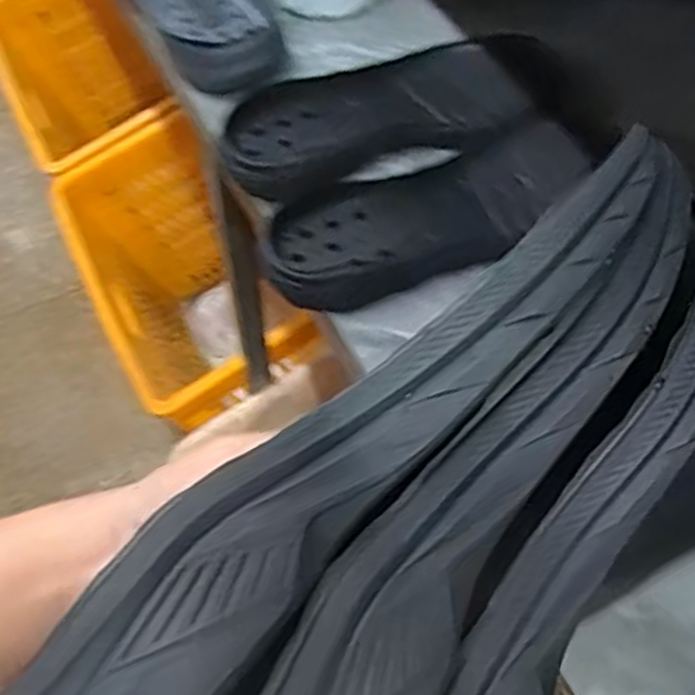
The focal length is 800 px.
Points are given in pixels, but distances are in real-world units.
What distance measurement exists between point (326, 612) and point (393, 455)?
4.8cm

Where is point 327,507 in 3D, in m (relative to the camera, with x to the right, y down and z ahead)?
(-0.005, 0.045, 0.225)

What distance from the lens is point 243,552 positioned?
0.702 ft

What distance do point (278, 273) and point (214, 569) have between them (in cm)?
32.9

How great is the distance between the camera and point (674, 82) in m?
0.67

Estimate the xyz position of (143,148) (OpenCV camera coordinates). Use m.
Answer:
(-0.316, -0.313, 1.283)

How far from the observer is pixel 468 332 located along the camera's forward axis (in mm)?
242

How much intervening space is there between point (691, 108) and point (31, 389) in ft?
4.53

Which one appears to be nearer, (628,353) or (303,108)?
(628,353)

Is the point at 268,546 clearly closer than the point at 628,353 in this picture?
Yes

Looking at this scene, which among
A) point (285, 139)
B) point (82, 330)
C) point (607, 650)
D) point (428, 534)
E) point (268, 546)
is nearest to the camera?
point (268, 546)

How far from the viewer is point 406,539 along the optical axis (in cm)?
23.4

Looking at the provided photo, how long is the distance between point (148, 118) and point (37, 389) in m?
0.65

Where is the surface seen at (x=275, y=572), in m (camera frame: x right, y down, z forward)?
(-0.019, 0.060, 0.213)

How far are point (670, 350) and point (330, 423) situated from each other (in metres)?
0.12

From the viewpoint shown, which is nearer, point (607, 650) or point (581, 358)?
point (581, 358)

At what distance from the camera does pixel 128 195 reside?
1361 mm

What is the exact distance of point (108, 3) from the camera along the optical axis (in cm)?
162.8

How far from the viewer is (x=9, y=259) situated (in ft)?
5.78

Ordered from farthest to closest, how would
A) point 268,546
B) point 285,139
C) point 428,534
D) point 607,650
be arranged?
1. point 285,139
2. point 607,650
3. point 428,534
4. point 268,546

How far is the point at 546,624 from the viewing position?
250 millimetres

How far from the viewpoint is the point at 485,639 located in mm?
240
